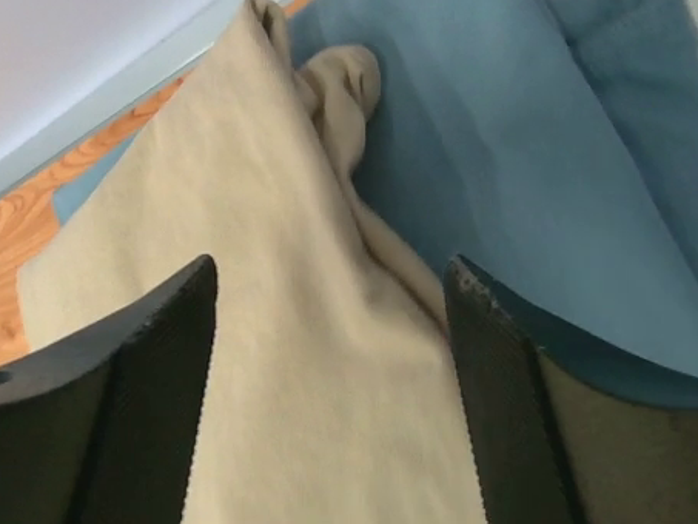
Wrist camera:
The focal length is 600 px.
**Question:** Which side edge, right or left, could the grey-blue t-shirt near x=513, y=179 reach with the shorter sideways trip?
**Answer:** right

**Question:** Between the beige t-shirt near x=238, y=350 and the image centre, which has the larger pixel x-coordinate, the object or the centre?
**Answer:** the centre

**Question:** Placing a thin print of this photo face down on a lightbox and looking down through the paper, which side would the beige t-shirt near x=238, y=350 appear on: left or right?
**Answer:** right

